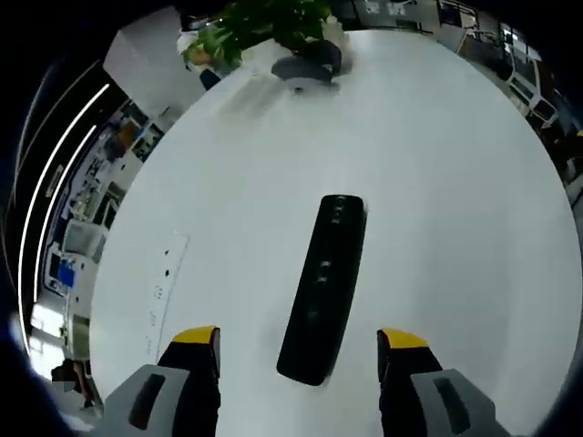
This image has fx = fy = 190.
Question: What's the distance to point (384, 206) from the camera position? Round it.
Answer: The camera is separated from point (384, 206) by 6 inches.

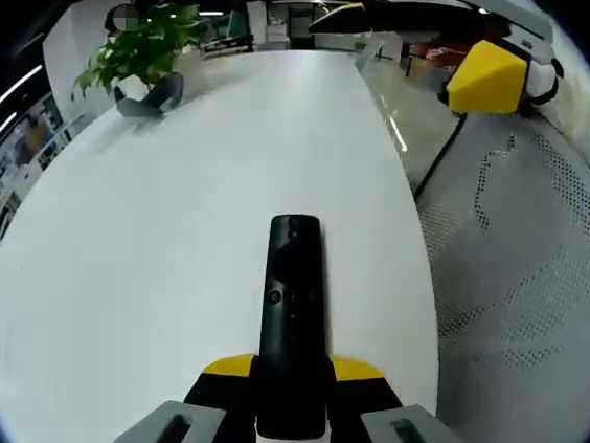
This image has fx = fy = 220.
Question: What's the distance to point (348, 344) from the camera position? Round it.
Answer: The camera is separated from point (348, 344) by 5 inches.

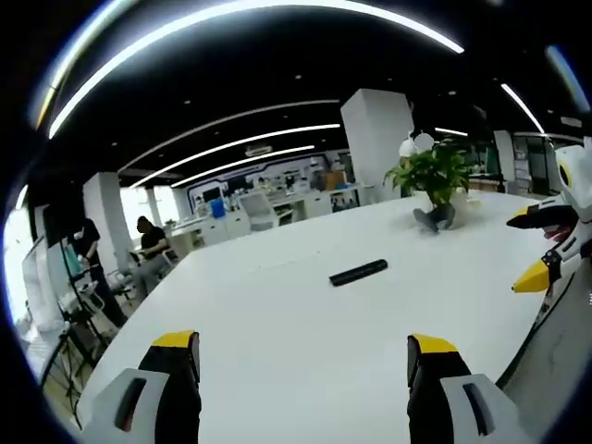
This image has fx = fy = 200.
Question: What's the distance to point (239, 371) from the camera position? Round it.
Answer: The camera is separated from point (239, 371) by 9 inches.

